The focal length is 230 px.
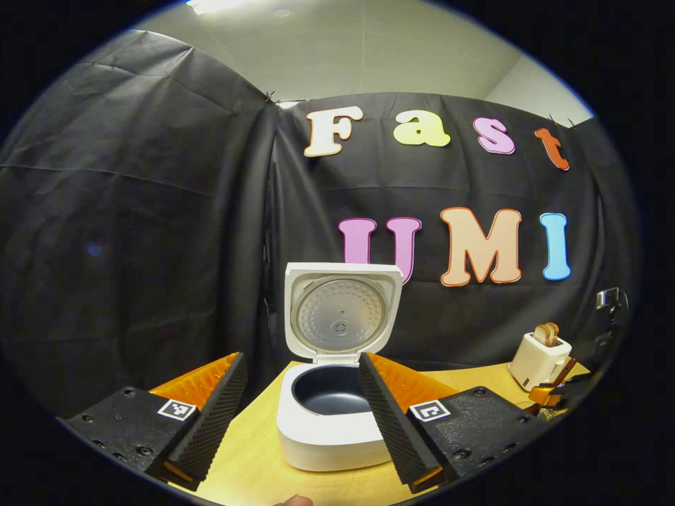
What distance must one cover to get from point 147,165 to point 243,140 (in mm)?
485

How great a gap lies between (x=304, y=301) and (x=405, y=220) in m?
0.528

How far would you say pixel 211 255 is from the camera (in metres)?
0.582

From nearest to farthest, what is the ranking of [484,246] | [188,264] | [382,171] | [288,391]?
[288,391] → [188,264] → [484,246] → [382,171]

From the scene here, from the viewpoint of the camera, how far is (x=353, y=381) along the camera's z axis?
1.400ft

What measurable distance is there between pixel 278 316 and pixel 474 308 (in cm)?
77.1

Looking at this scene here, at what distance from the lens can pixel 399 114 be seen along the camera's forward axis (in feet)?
2.594

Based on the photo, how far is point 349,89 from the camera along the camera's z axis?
0.918 meters

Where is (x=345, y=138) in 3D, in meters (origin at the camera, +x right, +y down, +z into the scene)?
(0.054, -0.575, 0.885)

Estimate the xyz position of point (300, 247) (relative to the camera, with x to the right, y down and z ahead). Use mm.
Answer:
(-146, -27, 884)

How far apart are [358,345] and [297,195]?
0.716 meters

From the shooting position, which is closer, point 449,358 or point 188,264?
point 188,264

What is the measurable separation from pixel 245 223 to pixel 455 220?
748mm

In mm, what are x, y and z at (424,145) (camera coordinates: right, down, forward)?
(362, -477, 758)

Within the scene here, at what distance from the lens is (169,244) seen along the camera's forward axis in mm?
424

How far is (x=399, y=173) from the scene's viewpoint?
79.3cm

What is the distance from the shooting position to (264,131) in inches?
34.86

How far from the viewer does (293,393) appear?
321 mm

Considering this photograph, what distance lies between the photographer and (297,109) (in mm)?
971

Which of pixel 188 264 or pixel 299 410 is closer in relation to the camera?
pixel 299 410

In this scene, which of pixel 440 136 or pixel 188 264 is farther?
pixel 440 136

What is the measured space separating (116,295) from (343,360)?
20.56 inches

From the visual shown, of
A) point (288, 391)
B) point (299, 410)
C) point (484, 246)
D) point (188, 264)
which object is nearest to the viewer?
point (299, 410)
